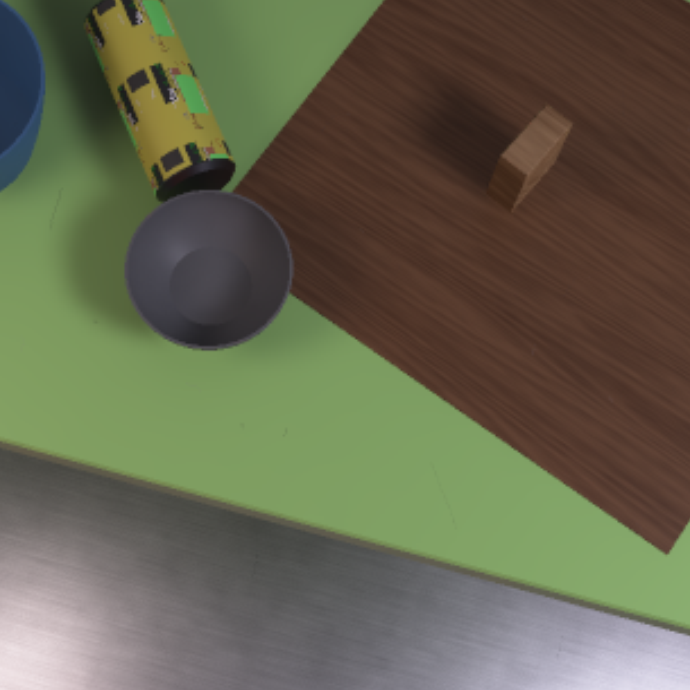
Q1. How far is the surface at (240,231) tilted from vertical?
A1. 42°.

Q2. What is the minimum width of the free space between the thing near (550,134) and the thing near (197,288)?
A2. 5 inches.

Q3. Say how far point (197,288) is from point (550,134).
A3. 9 inches.

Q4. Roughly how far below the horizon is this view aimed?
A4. 74°.

